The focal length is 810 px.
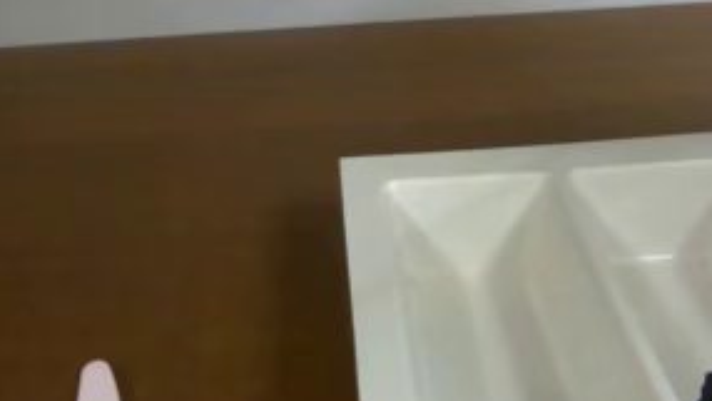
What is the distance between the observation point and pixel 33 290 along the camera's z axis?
0.379 m

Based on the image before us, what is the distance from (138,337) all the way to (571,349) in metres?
0.180

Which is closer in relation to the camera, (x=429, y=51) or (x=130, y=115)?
(x=130, y=115)

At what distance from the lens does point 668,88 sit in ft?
1.669

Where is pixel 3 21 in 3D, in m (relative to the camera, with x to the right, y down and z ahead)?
(-0.270, -0.137, 0.597)

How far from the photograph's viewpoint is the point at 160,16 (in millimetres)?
601

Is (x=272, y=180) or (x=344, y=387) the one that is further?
(x=272, y=180)

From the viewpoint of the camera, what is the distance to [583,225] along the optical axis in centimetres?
33.0

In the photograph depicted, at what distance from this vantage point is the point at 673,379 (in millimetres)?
321

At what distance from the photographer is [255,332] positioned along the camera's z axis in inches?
13.82

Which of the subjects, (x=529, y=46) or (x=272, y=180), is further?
(x=529, y=46)

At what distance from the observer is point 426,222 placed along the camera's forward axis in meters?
0.359

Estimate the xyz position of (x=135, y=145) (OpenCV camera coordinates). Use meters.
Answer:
(-0.133, -0.033, 0.483)

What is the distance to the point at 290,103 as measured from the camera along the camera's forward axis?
0.514 metres

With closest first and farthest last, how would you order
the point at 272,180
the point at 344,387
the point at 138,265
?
the point at 344,387, the point at 138,265, the point at 272,180

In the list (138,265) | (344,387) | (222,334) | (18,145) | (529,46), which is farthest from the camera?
(529,46)

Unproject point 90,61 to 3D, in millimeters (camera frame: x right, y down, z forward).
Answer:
(-196, -103, 583)

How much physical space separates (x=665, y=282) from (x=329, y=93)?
0.245 meters

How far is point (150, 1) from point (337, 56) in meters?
0.151

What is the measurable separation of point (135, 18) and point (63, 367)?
338 mm

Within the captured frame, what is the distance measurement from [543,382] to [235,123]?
257 mm

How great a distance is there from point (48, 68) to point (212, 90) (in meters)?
0.139

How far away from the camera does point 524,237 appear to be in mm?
362
